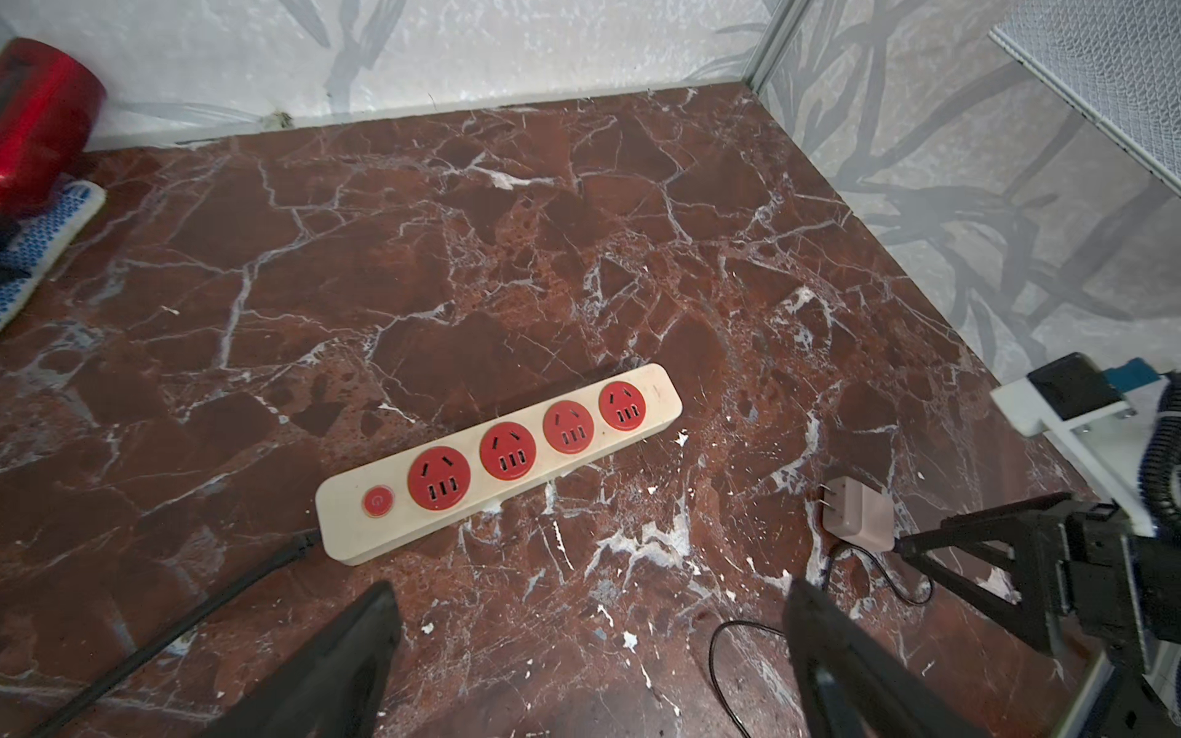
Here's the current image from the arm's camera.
I'd like the real length of the power strip, please. Tell me briefly.
close to 24.7cm
I need the width of the power strip. Tell me briefly.
Somewhere near 4.9cm.
What is the distance between the camera and the power strip? Tell me briefly.
Approximately 27.0cm.
